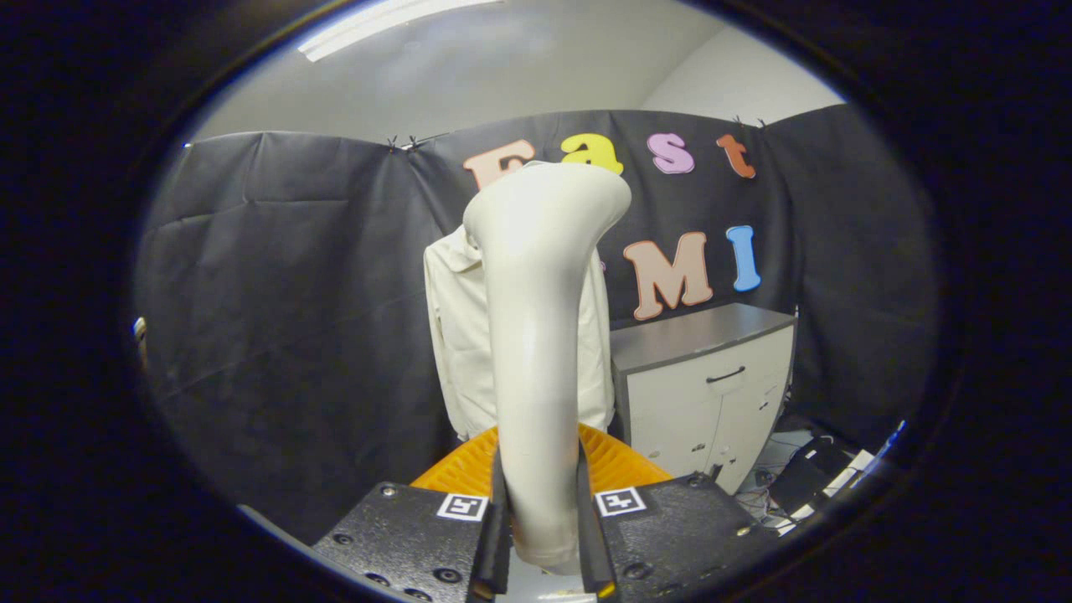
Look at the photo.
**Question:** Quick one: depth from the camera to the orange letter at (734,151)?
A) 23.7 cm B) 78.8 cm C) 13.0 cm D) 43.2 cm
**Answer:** B) 78.8 cm

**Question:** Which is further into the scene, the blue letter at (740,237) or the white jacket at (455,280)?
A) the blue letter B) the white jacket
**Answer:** A) the blue letter

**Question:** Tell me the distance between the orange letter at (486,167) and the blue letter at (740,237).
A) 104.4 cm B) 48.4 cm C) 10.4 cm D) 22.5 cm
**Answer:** A) 104.4 cm

